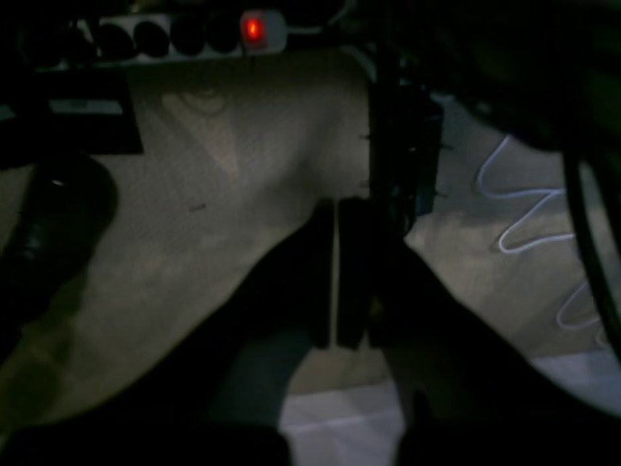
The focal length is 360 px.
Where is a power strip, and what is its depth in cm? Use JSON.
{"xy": [180, 37], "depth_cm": 43.5}
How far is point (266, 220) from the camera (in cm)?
72.5
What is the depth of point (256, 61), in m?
0.564
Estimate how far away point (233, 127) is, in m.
0.614
